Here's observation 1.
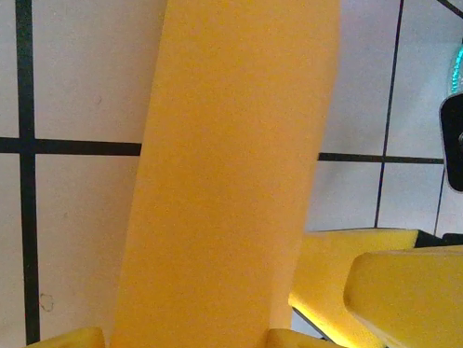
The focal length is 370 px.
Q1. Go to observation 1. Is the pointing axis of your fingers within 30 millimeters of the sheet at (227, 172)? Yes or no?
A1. No.

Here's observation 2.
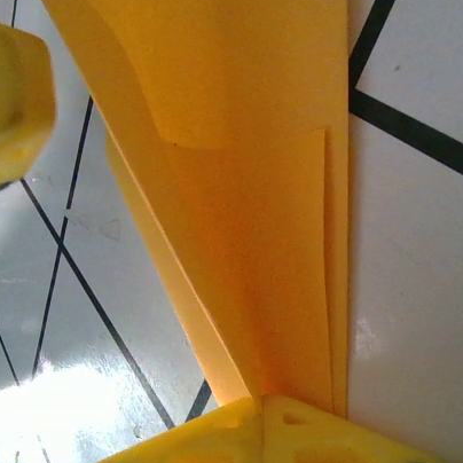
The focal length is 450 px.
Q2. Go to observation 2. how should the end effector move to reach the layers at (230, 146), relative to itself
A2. Head 7 millimeters to the left, 49 millimeters up and 30 millimeters forward.

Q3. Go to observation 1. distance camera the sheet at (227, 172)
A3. Looks like 79 millimeters.

